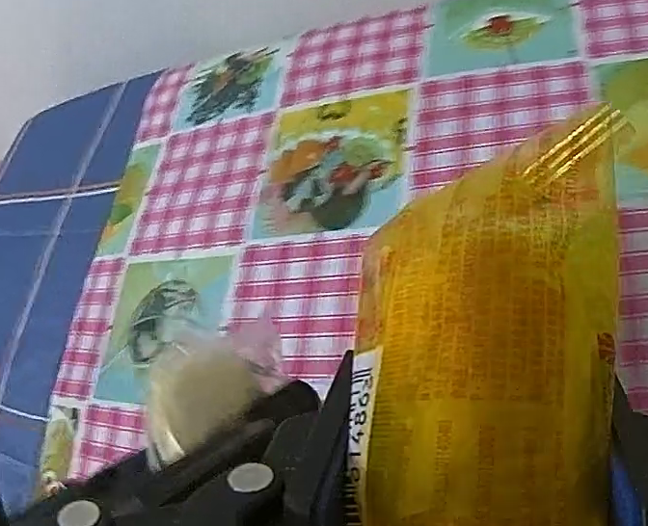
* **viewer distance to the point at (100, 460):** 392 millimetres
* **farther from viewpoint the point at (294, 397) vs the point at (38, 469):** the point at (38, 469)
* **the point at (480, 367) → the point at (100, 460) length:** 376 millimetres
* **the point at (480, 367) z distance from camera:** 93 millimetres
* **direct distance the point at (221, 45)–the point at (91, 383):** 350 millimetres
* **the point at (278, 112) to the point at (38, 469) straight line:** 350 millimetres
* **the point at (221, 45) depth (from camera):** 574 millimetres
